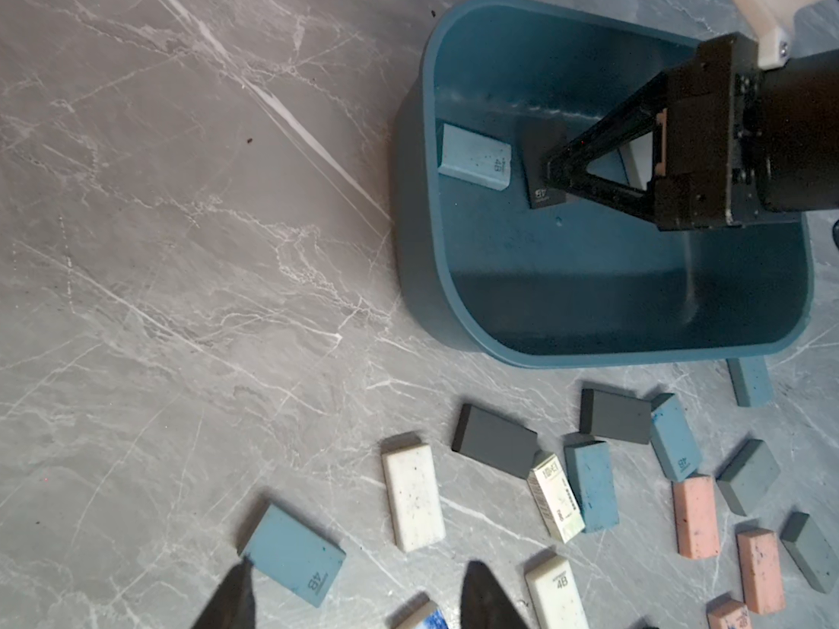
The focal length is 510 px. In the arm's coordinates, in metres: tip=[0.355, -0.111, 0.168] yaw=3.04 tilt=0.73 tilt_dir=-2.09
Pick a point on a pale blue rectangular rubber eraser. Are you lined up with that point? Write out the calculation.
Pale blue rectangular rubber eraser: pixel (471, 155)
Spot straight below the gripper: (249, 478)
Offset right in the image: about 0.114 m
Offset up in the image: about 0.159 m
Image right, in the arm's axes = (cos(yaw), sin(yaw)) = (cos(3.04), sin(3.04)) = (-0.995, 0.101)
Image up, in the arm's axes = (-sin(yaw), cos(yaw)) = (-0.101, -0.995)
Move = offset right * image right + offset up * image up = 0.114 * (-0.995, 0.101) + 0.159 * (-0.101, -0.995) = (-0.129, -0.147) m
Goal = tip + move = (0.355, -0.111) + (-0.129, -0.147) = (0.226, -0.258) m
Distance to move = sqrt((-0.129)^2 + (-0.147)^2) = 0.196 m
Lined up (within 0.02 m)? 0.196 >= 0.02, so no
